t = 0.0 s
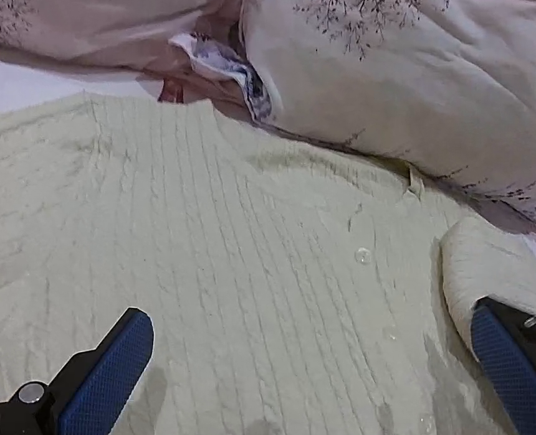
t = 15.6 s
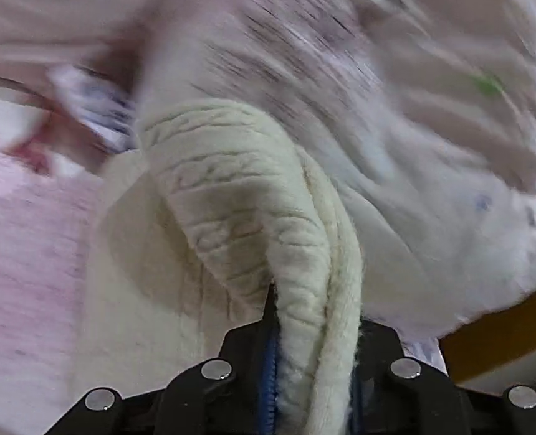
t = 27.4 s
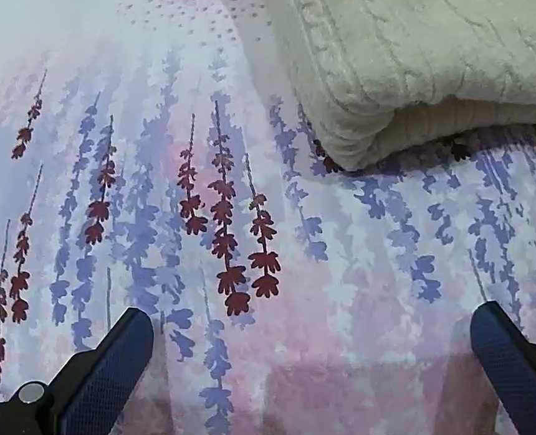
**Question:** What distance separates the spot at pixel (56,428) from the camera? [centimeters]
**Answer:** 6.2

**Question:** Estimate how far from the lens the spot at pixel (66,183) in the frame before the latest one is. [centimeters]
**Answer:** 22.5

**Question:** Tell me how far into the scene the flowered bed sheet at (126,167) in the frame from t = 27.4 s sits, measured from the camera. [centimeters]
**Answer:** 14.7

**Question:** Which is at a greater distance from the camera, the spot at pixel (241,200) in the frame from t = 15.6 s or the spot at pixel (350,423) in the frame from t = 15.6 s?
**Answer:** spot at pixel (241,200) in the frame from t = 15.6 s

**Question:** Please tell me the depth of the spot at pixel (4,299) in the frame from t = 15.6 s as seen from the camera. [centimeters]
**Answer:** 16.2

